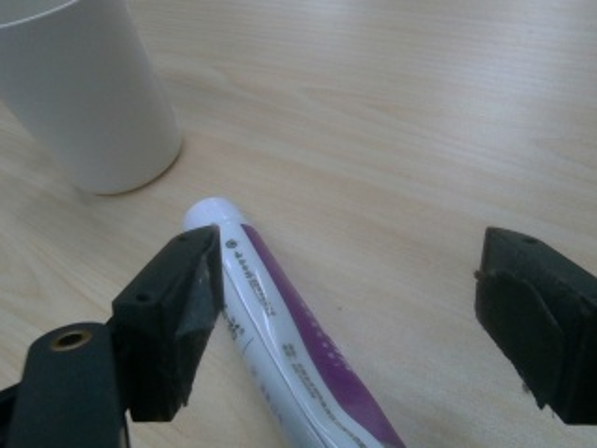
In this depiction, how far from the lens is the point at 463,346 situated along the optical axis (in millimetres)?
150

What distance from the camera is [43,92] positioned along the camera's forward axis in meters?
0.180

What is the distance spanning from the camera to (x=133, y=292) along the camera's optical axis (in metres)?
0.072

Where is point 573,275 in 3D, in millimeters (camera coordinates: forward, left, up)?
(72, -51, -9)

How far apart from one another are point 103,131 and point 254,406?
0.149 meters

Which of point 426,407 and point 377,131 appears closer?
point 426,407

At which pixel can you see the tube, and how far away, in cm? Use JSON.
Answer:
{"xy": [291, 327], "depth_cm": 13.5}

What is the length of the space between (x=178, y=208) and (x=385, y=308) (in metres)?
0.123

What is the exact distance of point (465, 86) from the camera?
25.1 cm

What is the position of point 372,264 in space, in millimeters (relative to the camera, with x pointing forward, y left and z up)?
(180, -33, -18)

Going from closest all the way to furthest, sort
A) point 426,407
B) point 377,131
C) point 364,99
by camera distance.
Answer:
1. point 426,407
2. point 377,131
3. point 364,99

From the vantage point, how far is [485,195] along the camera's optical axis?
0.639 feet

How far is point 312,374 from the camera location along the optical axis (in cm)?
12.3

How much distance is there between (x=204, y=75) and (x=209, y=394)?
9.44 inches

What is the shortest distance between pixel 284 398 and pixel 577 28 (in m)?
0.310

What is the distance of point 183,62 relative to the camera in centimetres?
32.7

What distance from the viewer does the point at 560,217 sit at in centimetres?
17.9

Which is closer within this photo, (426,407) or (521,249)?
(521,249)
